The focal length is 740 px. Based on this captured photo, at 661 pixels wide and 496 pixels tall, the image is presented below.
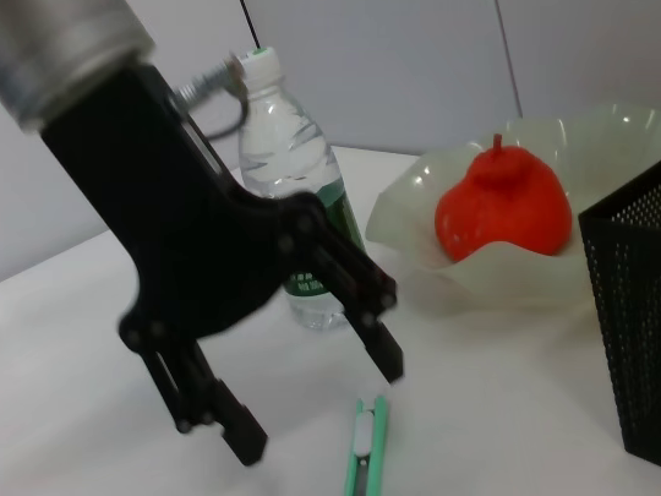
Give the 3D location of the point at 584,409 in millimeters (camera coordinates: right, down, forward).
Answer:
(117, 74, 344)

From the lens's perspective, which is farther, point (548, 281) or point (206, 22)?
point (206, 22)

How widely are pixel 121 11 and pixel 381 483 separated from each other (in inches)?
9.02

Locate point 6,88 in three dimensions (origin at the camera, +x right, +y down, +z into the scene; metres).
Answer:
(-0.104, -0.051, 0.239)

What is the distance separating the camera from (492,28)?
1.946ft

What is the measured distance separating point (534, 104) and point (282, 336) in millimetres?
280

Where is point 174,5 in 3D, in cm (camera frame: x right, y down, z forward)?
(-17.8, -27.7, 84.9)

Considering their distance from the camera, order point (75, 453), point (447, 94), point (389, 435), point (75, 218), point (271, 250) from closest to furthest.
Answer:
1. point (271, 250)
2. point (389, 435)
3. point (75, 453)
4. point (447, 94)
5. point (75, 218)

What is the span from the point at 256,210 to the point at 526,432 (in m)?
0.17

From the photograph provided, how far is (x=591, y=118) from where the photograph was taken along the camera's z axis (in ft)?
1.75

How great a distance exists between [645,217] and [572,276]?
3.81 inches

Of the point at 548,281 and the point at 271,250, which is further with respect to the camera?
the point at 548,281

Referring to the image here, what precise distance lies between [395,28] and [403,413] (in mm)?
421

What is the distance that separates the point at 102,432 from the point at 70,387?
0.08m

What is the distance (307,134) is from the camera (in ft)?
1.45

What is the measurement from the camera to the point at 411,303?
48.4cm

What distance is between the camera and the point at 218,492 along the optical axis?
373 mm

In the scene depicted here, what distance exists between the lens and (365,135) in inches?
32.36

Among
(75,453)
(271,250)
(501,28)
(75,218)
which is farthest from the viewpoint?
(75,218)

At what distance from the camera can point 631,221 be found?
0.29 metres

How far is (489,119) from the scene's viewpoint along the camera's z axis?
64.8 cm

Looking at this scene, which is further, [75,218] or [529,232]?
[75,218]

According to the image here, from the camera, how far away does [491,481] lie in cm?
32.2
